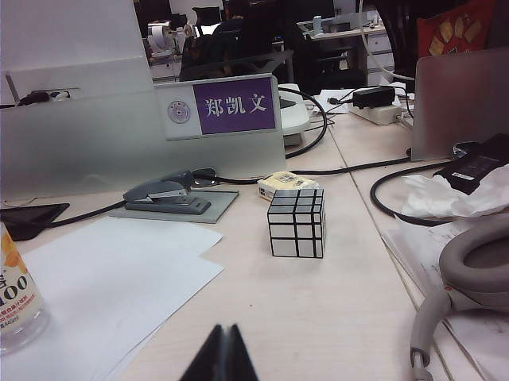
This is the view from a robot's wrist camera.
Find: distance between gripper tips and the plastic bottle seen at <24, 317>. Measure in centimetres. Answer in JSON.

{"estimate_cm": 32.4}

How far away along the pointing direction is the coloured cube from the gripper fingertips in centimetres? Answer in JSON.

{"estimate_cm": 24.7}

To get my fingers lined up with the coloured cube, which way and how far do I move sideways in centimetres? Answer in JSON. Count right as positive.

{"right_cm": 4.3}

